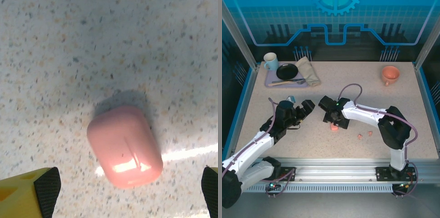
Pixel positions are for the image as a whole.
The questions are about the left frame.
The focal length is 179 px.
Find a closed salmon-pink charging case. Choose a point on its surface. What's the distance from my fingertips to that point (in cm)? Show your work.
Where the fingertips would meet: at (130, 176), depth ≈ 9.3 cm
Closed salmon-pink charging case: at (124, 145), depth ≈ 12.1 cm
Ahead = object depth − fingertip depth = 12.1 − 9.3 = 2.8 cm
Right of the fingertips ≈ -0.3 cm
Down from the fingertips ≈ -1.1 cm
Distance = √(ahead² + right² + down²) = √(2.8² + (-0.3)² + (-1.1)²) = 3.0 cm
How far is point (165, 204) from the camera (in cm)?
15.0
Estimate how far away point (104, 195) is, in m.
0.156
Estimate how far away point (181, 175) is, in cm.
14.1
